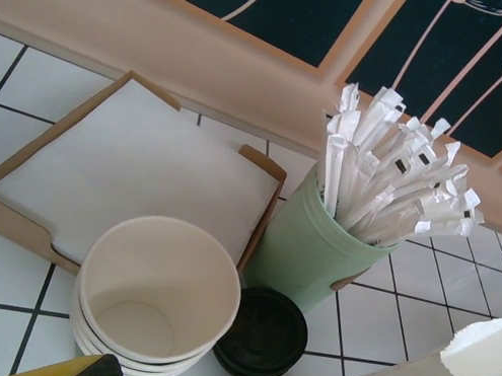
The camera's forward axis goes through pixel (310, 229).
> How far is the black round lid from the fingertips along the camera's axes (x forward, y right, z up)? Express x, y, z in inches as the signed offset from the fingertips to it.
(11.7, -1.8, -2.9)
